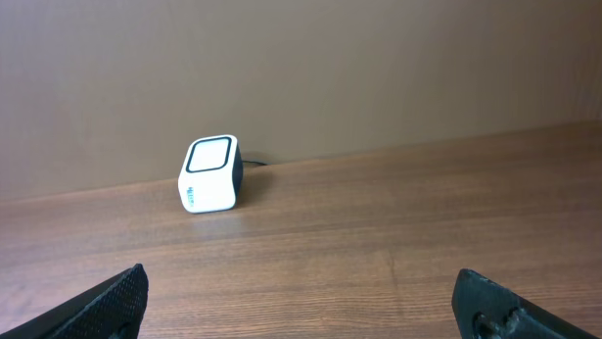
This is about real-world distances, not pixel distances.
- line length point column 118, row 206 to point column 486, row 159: 66 centimetres
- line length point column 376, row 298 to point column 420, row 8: 45 centimetres
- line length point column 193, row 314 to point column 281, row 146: 37 centimetres
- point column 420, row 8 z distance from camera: 51 centimetres
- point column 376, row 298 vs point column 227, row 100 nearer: point column 376, row 298
